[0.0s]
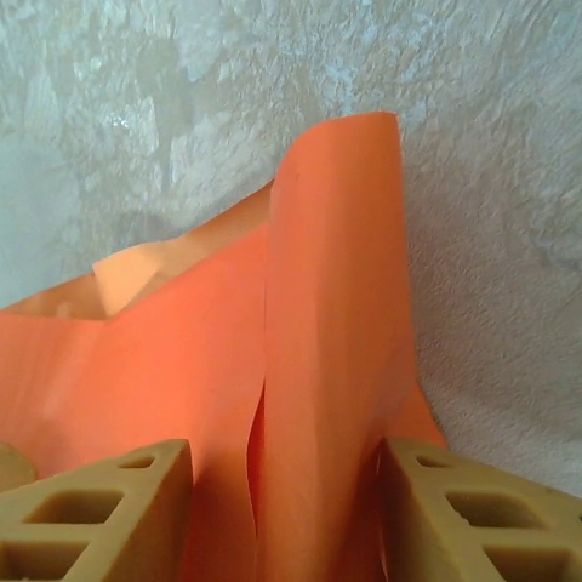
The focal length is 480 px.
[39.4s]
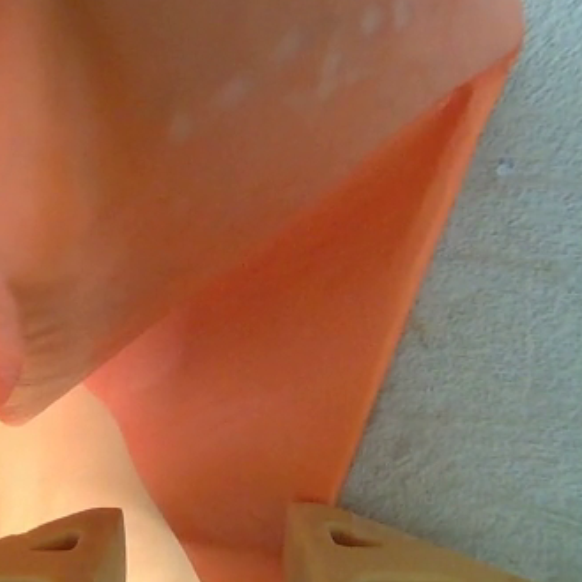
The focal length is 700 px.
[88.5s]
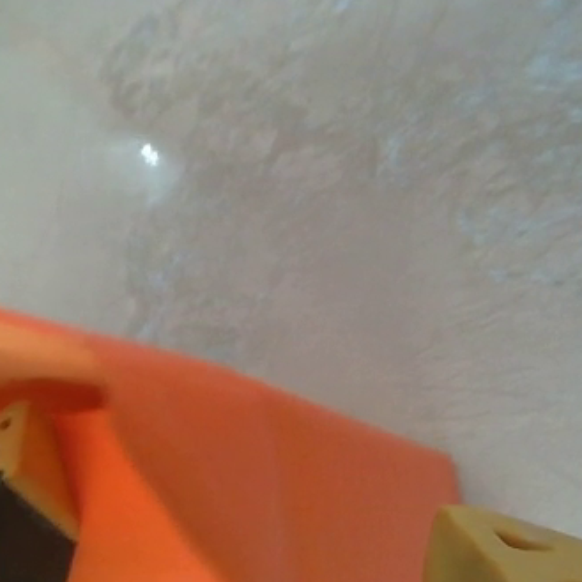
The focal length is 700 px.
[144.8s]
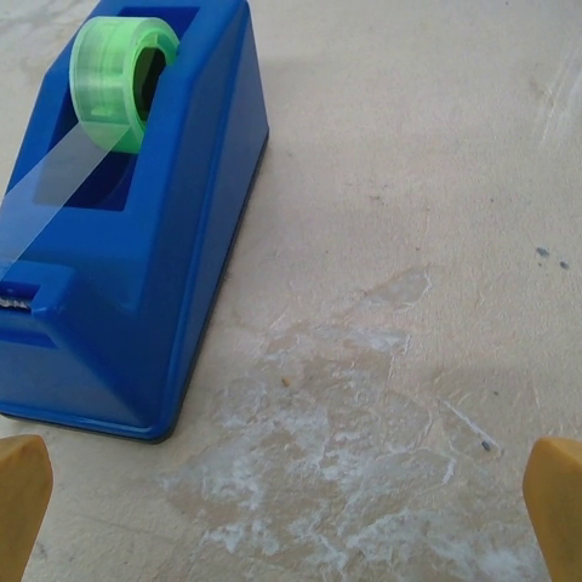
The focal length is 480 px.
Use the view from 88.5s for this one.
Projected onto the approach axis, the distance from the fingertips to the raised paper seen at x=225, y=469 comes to 4.9 centimeters.
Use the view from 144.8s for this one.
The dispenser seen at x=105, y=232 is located 8.0 centimeters from the end effector's fingertips.
